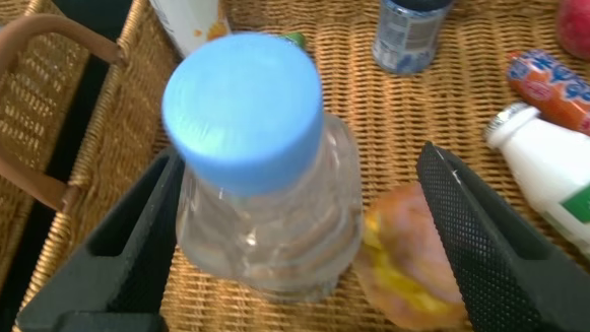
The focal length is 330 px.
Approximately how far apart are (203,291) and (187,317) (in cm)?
1.9

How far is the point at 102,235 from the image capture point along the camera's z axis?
84mm

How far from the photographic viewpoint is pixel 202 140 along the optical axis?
6.2 centimetres

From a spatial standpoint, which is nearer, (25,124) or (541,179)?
(541,179)

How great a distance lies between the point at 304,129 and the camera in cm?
6.2

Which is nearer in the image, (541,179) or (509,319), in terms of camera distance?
(509,319)

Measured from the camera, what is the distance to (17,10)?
1.007 ft

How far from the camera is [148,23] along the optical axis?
261 millimetres

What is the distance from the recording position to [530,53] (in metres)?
0.24

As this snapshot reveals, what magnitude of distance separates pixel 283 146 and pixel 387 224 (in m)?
0.13

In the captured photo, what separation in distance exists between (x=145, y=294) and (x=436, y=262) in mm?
134

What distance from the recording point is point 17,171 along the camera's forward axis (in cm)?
16.5

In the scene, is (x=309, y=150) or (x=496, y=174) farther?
(x=496, y=174)

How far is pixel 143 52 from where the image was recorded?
255mm

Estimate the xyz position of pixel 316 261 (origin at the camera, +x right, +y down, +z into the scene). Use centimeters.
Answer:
(0.6, 2.8, 9.6)

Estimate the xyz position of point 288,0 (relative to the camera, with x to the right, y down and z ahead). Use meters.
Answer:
(-0.006, -0.148, 0.294)

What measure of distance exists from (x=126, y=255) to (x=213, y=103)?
45 millimetres
